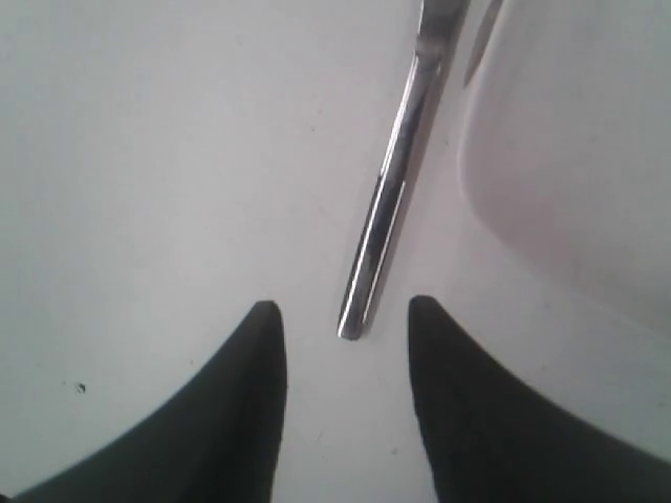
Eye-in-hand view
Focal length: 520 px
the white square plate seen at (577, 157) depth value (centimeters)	16.8
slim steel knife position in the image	(393, 200)
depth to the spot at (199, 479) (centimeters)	6.4
